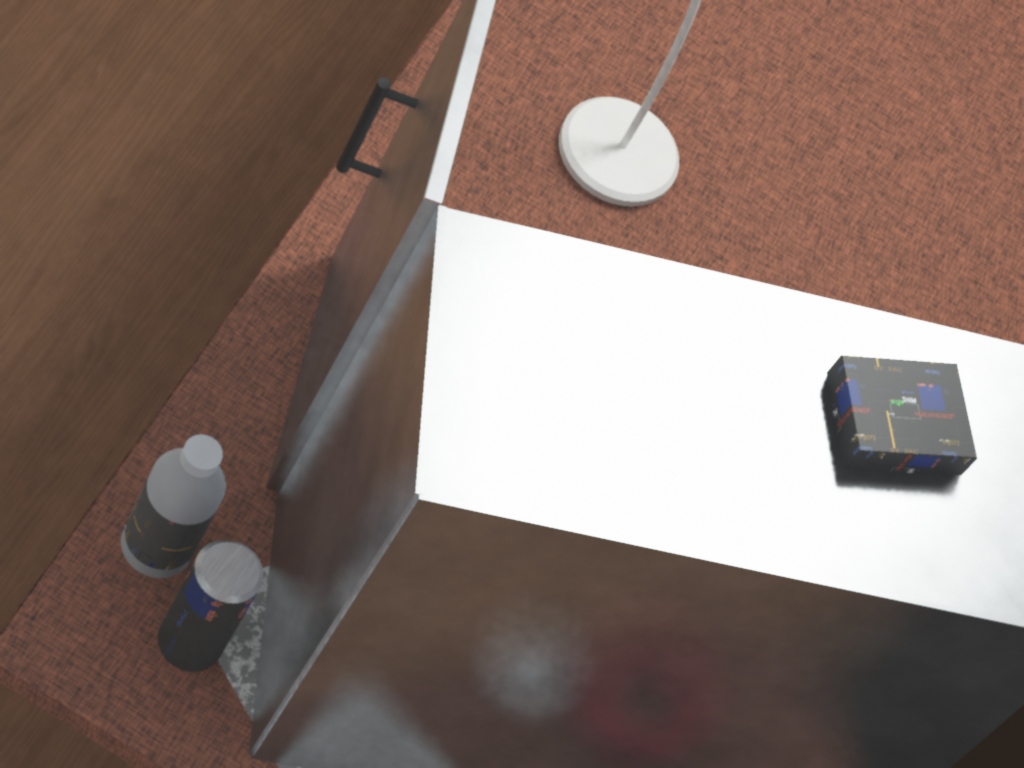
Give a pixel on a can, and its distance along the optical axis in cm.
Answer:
(210, 605), 218.5 cm

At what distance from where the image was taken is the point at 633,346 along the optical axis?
202.4cm

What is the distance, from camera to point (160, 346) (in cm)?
336.7

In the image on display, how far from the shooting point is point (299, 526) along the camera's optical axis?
89.27 inches

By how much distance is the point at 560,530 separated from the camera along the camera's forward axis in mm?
1932

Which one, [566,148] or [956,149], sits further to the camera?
[956,149]

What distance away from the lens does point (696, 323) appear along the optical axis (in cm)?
205.2

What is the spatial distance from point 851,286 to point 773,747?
0.630 m

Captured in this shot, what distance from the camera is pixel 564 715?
2.171 metres

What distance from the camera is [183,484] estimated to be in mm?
2213

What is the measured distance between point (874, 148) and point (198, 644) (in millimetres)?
914

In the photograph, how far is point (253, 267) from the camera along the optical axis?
3.463 meters

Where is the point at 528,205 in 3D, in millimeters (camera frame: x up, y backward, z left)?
(161, -2623, -15)

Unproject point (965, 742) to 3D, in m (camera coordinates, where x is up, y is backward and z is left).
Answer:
(-0.268, -2.174, -0.339)

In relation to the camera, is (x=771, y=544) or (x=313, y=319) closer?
(x=771, y=544)

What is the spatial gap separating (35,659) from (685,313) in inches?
23.19

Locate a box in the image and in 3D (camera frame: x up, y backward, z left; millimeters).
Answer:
[901, 415], at (-22, -2035, -272)

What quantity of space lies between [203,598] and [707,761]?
40.4cm

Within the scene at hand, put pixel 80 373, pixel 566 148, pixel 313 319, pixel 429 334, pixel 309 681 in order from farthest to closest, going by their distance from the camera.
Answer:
pixel 80 373 → pixel 566 148 → pixel 313 319 → pixel 309 681 → pixel 429 334
